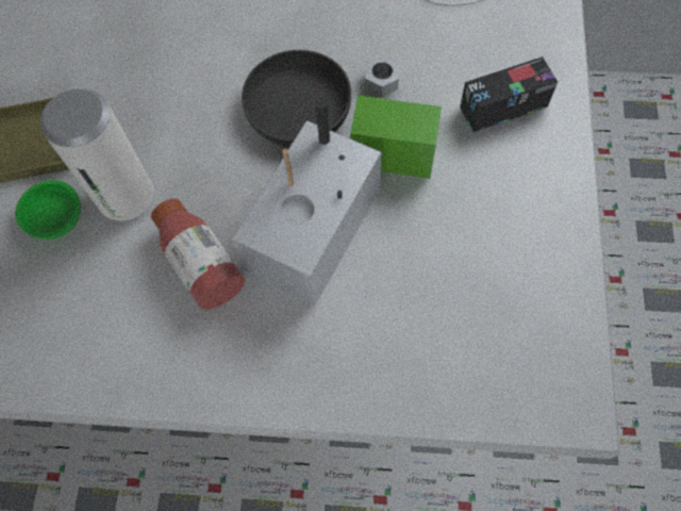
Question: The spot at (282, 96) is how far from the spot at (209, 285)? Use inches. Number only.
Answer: 8.8

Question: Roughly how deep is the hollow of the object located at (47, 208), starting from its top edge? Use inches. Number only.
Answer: 0.4

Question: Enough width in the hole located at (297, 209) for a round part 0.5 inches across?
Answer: yes

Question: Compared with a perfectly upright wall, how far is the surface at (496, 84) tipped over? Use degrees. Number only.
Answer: 90

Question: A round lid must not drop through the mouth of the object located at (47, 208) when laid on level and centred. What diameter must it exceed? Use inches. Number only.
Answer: 2.0

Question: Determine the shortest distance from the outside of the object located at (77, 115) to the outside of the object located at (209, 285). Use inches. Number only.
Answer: 0.8

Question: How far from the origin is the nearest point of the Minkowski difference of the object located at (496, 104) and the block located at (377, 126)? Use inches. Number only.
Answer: 1.5

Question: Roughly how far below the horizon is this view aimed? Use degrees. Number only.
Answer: 66

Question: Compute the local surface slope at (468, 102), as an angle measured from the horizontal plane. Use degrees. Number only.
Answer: 89

